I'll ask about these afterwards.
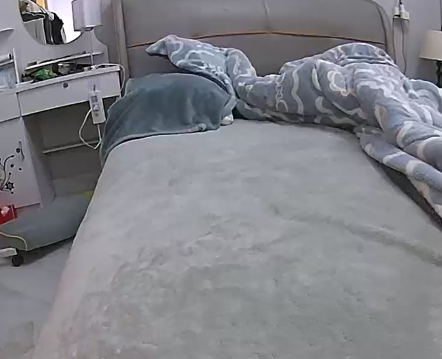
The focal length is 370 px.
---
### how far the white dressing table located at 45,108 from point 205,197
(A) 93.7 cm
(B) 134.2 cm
B

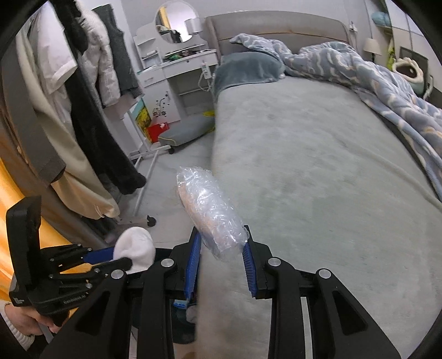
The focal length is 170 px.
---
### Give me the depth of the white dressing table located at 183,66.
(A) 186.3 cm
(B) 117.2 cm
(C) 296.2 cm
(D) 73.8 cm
B

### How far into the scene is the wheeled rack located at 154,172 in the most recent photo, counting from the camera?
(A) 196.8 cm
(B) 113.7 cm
B

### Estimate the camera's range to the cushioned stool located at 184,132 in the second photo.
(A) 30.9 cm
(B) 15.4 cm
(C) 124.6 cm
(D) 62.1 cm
C

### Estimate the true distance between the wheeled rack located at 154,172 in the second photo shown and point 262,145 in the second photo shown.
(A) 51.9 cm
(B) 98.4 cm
B

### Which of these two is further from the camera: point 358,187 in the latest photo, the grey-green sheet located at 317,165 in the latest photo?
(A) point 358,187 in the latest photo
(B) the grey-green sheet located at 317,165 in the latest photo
B

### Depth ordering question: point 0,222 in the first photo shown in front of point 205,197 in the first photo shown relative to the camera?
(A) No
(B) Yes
A

